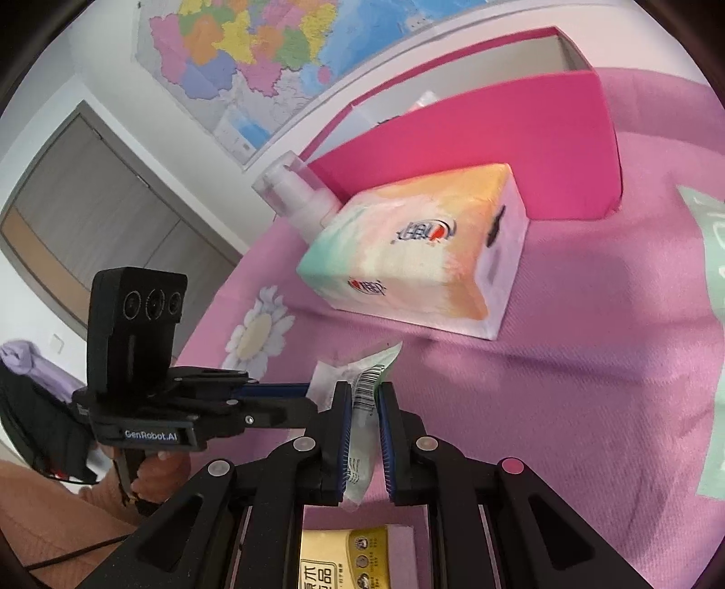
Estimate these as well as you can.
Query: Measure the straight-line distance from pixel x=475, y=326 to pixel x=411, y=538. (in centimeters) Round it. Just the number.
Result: 10
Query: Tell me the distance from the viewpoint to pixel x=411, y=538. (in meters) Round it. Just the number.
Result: 0.09
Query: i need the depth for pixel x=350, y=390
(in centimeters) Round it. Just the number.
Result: 11
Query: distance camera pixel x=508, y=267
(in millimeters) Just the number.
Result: 126
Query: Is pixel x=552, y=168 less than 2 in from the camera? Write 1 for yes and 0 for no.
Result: 0
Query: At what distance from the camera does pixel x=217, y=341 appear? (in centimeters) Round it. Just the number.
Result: 36
